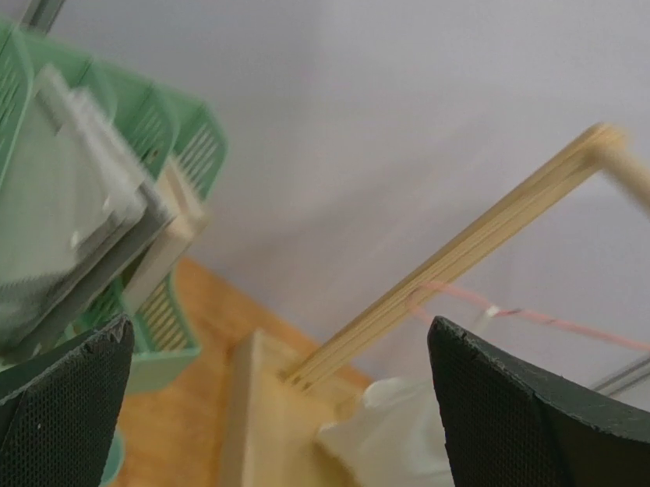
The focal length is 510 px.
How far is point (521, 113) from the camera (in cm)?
75.0
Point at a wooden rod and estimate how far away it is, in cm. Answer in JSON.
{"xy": [568, 169], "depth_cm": 59.3}
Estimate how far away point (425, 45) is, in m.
0.704
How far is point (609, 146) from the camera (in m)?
0.569
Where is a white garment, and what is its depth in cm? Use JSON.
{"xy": [388, 442], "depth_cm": 58.4}
